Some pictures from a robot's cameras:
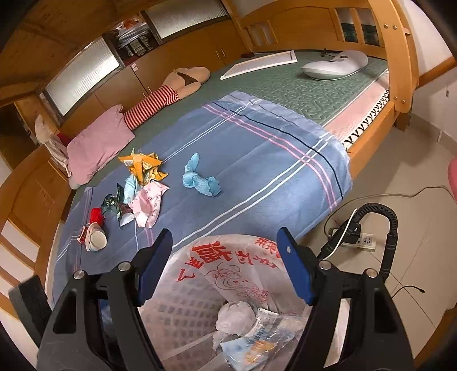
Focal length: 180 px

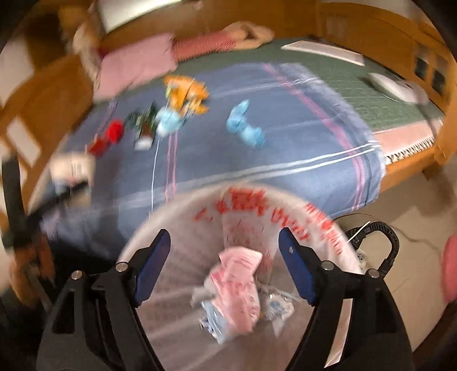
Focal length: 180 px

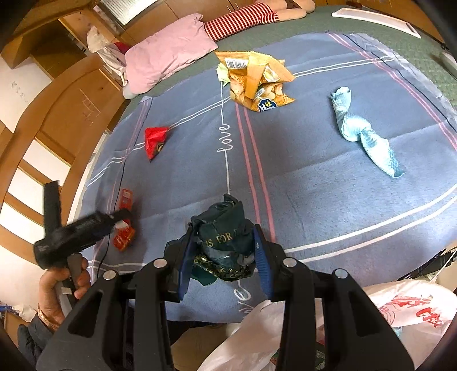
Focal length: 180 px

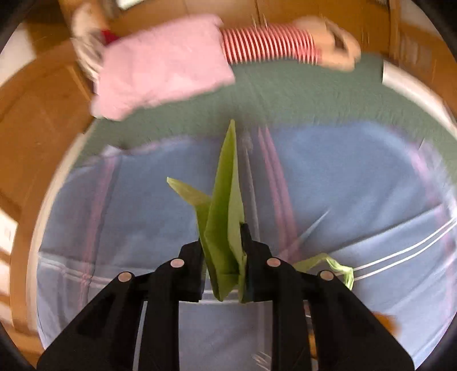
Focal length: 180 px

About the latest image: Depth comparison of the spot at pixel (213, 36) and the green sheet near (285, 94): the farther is the spot at pixel (213, 36).
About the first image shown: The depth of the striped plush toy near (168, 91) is 102.2 cm.
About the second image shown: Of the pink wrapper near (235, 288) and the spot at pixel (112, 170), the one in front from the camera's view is the pink wrapper near (235, 288).
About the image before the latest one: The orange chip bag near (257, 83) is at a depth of 21.2 cm.
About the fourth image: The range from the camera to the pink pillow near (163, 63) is 44.7 cm.
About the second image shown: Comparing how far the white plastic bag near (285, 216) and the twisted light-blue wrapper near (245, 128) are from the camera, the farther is the twisted light-blue wrapper.
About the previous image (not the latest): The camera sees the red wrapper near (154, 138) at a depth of 33.2 cm.
